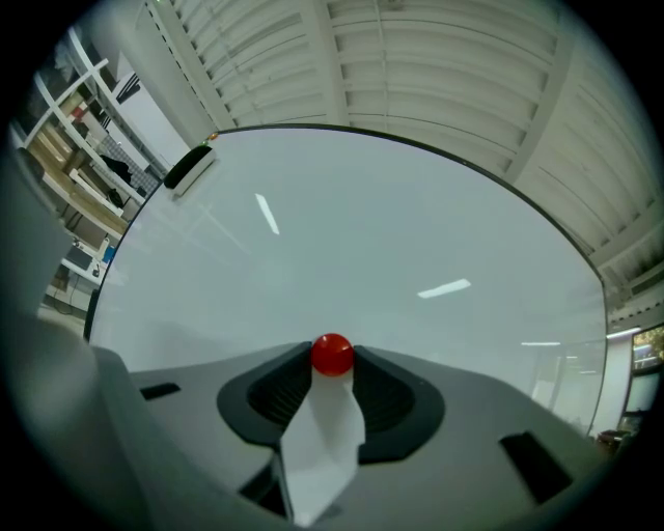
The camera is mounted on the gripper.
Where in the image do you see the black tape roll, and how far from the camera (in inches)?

The camera can't see the black tape roll from here.

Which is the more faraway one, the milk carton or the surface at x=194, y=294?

I can't see the milk carton here.

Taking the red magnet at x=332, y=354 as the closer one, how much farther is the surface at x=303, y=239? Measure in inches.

1.8 inches

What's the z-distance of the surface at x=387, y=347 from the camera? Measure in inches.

4.1 inches

